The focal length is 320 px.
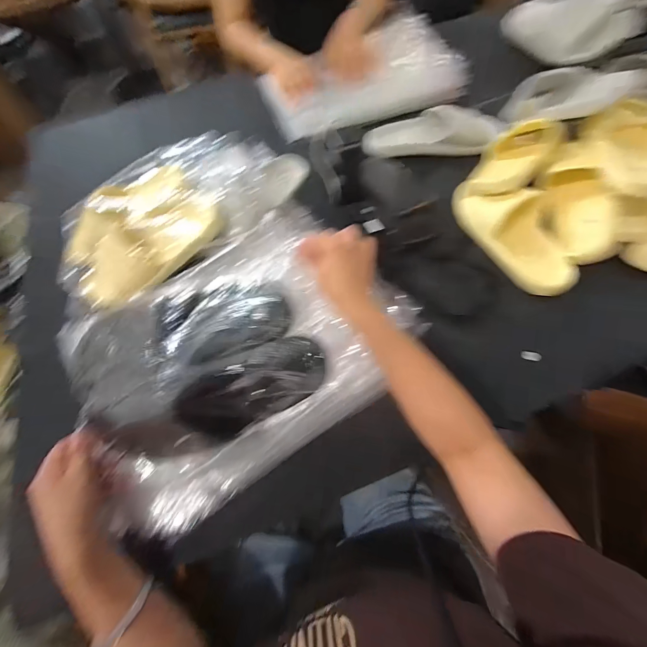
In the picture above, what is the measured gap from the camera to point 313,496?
0.62m

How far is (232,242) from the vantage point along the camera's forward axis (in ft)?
1.68

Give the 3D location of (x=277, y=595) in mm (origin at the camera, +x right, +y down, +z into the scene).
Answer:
(-79, 469, 551)

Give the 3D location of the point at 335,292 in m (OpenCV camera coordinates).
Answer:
(0.015, -0.040, 0.407)

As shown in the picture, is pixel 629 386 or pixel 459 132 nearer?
pixel 459 132

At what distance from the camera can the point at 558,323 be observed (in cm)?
50.9

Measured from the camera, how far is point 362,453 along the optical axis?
647 mm

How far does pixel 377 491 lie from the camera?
1.999ft

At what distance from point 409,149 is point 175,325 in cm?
55.6

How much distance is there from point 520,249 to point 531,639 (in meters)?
0.50

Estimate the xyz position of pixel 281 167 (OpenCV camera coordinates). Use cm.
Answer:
(-8.1, -30.2, 61.9)

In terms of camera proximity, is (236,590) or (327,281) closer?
(327,281)

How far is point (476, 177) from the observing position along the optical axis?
57.2 centimetres

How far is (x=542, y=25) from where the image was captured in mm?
828

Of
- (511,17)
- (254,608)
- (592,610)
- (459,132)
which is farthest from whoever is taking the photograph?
(511,17)

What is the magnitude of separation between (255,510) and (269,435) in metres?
0.28

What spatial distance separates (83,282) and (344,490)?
1.971 ft

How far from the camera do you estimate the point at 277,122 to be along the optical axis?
2.392ft

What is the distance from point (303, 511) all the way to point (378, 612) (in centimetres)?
36.7

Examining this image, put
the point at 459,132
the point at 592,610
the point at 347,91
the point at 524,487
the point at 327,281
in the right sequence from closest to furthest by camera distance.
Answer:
the point at 592,610 < the point at 524,487 < the point at 327,281 < the point at 459,132 < the point at 347,91

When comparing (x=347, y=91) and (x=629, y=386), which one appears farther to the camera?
(x=629, y=386)

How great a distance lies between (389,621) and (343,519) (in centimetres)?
37.1

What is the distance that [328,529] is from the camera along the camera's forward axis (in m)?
0.61
